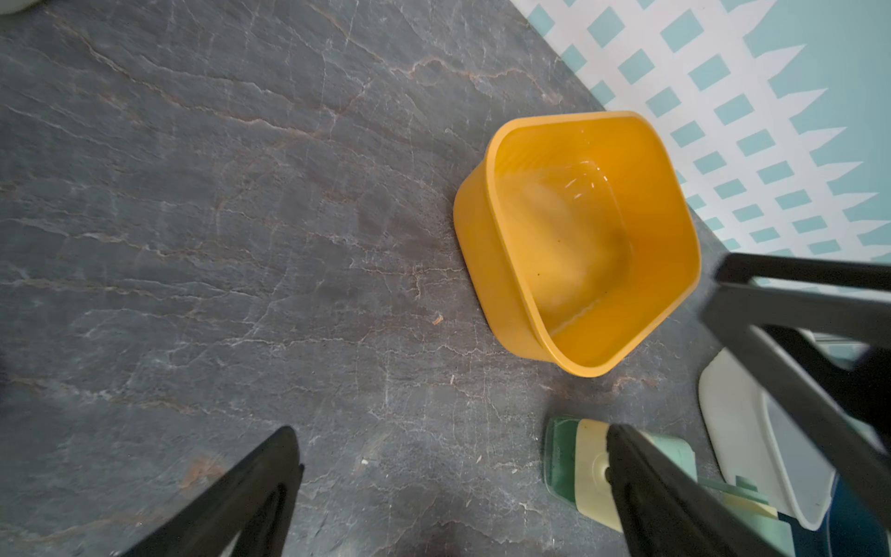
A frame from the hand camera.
To fit around the yellow tub, the fingers should spread 0.162 m.
The yellow tub sits 0.309 m from the camera.
